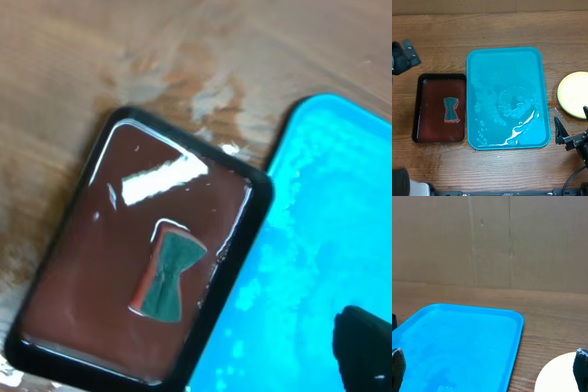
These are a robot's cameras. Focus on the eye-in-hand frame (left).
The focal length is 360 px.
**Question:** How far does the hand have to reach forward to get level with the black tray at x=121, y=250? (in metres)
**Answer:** 0.238 meters

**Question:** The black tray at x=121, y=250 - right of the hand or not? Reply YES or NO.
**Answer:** NO

